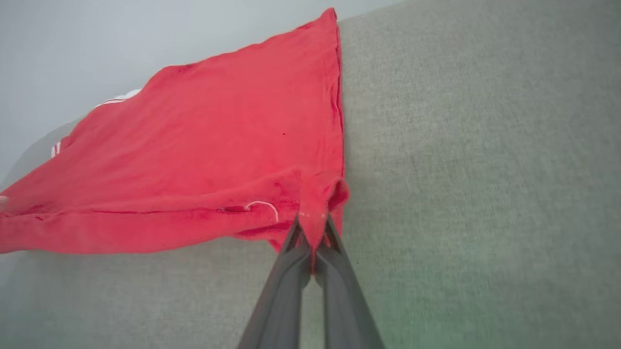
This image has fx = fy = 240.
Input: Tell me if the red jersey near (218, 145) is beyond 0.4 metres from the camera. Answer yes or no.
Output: No.
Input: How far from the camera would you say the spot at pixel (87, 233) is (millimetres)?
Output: Around 209 millimetres.
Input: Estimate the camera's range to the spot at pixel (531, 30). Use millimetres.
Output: Around 183 millimetres.
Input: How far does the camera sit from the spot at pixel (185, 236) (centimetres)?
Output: Around 19 centimetres.
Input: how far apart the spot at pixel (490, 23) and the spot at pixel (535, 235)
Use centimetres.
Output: Around 18 centimetres.
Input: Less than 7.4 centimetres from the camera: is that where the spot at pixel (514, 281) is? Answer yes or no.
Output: No.
